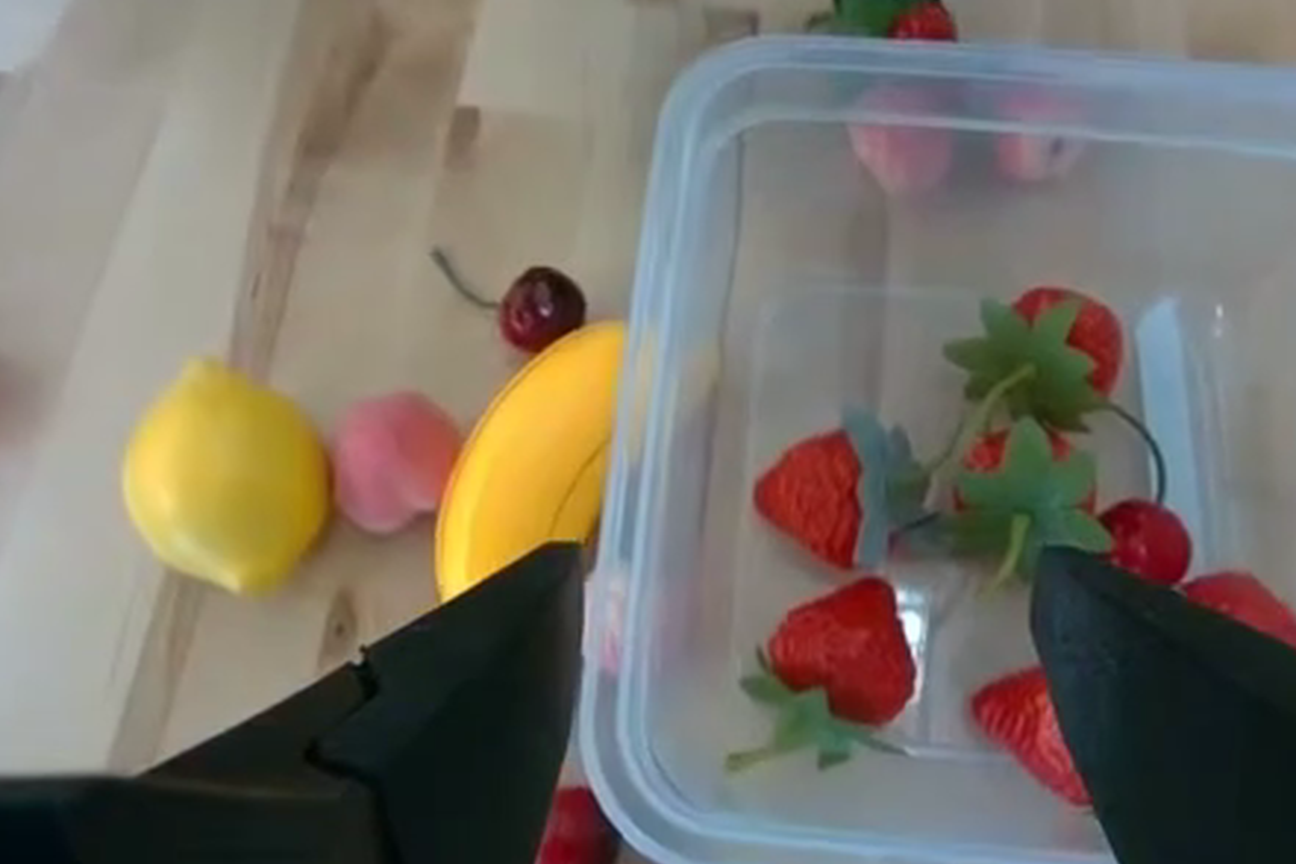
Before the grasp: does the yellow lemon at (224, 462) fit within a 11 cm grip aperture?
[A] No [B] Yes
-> [B]
